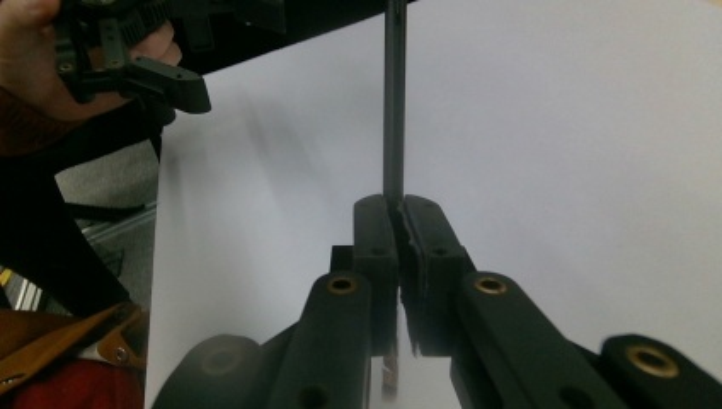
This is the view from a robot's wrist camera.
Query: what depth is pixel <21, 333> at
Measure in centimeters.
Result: 33.7 cm.
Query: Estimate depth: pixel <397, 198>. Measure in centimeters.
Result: 9.6 cm.
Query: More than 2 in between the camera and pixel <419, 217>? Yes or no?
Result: Yes.
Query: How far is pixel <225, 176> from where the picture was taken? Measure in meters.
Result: 0.310 m.
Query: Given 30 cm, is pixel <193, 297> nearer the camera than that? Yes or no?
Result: Yes.
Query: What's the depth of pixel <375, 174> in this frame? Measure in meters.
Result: 0.276 m.
